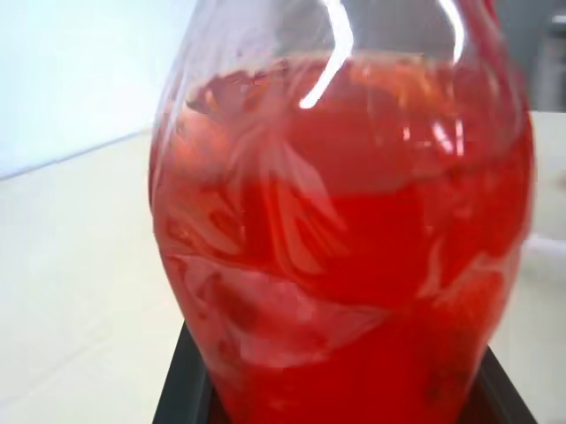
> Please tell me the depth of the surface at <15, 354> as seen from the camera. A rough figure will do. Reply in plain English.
In camera coordinates, the surface at <15, 354> has a depth of 0.22 m.
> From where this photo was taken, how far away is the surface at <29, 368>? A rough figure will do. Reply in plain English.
The camera sees the surface at <29, 368> at a depth of 0.21 m.
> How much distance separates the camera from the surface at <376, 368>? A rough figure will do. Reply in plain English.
The estimated depth of the surface at <376, 368> from the camera is 0.06 m.
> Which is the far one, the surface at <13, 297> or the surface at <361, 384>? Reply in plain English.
Looking at the surface at <13, 297> and the surface at <361, 384>, the one further back is the surface at <13, 297>.
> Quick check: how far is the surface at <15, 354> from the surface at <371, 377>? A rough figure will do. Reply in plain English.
The estimated distance from the surface at <371, 377> to the surface at <15, 354> is 0.25 m.
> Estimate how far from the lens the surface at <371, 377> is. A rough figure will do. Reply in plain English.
From the viewpoint of this photo, the surface at <371, 377> is 0.06 m away.
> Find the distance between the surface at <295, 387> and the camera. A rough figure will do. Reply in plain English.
The surface at <295, 387> has a depth from the camera of 0.06 m.
